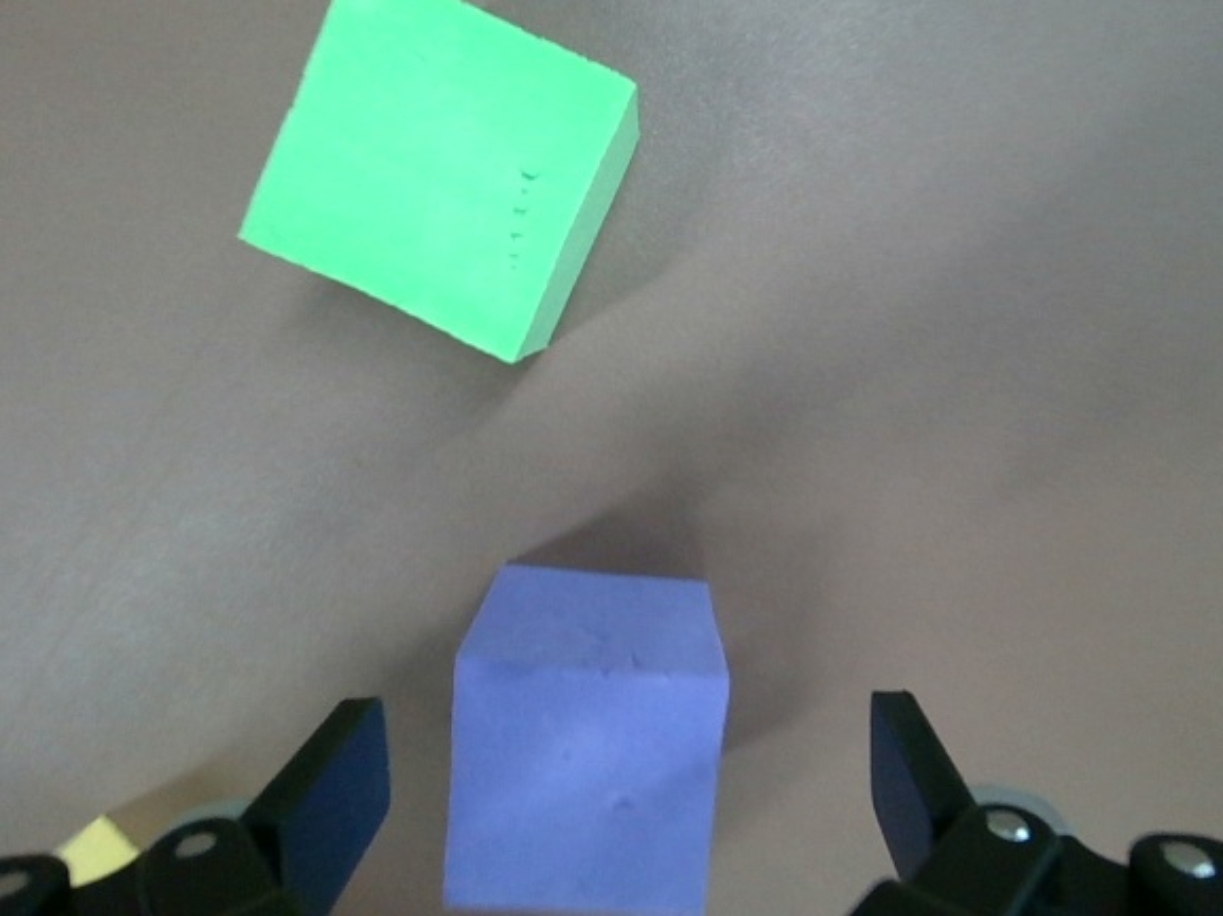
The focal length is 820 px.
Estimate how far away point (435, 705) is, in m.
0.239
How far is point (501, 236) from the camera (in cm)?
16.3
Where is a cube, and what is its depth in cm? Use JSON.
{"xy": [450, 157], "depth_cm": 16.1}
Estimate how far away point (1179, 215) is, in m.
0.227
